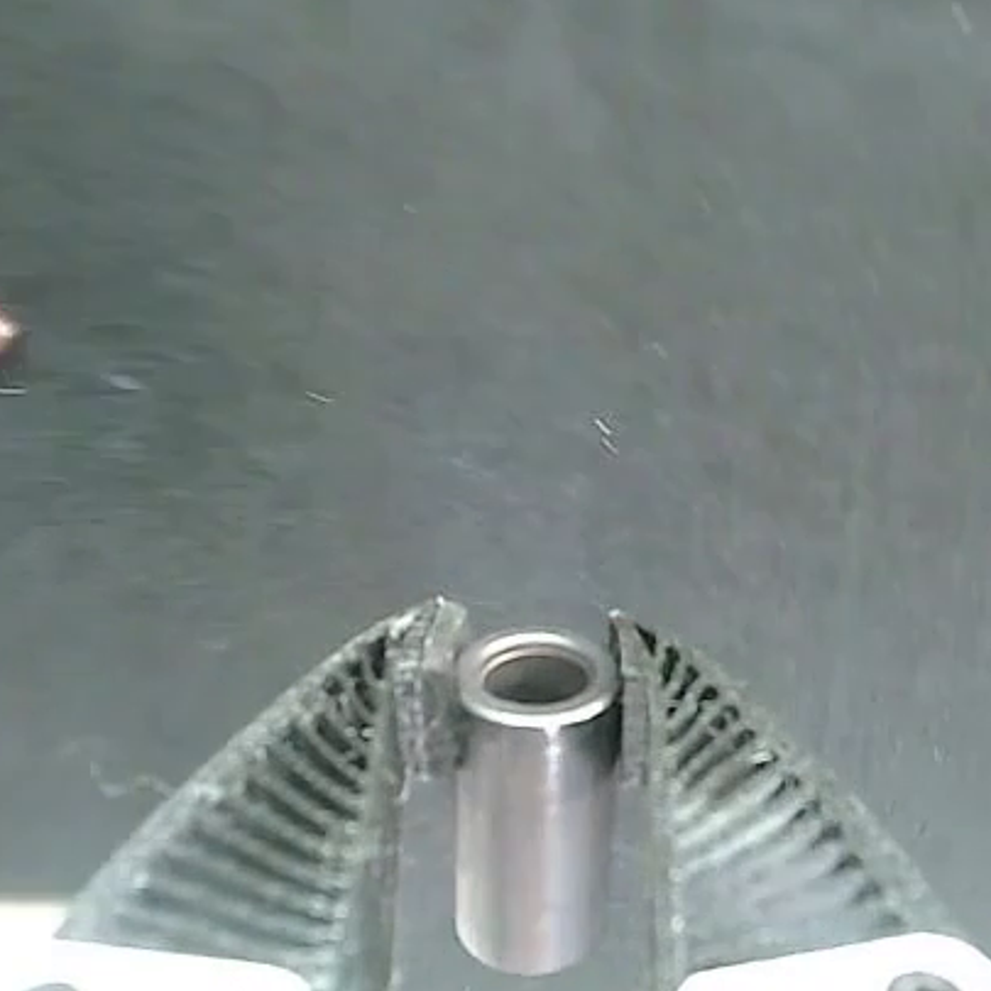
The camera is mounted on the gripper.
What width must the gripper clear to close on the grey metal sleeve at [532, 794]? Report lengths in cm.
1.7 centimeters
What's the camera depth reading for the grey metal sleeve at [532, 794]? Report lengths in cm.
11.7 centimeters
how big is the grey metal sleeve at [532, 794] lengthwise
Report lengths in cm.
3.9 centimeters
